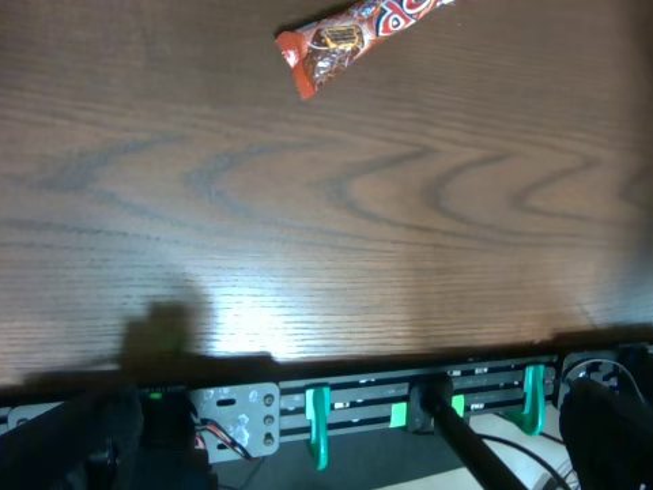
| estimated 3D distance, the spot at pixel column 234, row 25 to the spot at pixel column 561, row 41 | 30.8 centimetres |
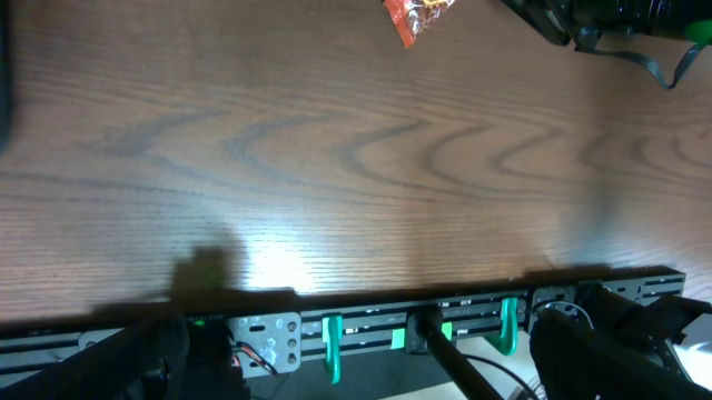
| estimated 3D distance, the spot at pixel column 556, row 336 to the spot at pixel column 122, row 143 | 36.9 centimetres |
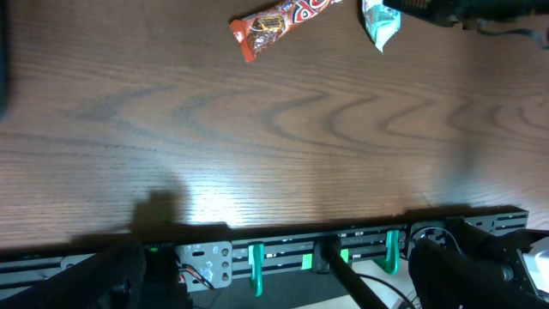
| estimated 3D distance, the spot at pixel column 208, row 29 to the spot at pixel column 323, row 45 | 15.9 centimetres |
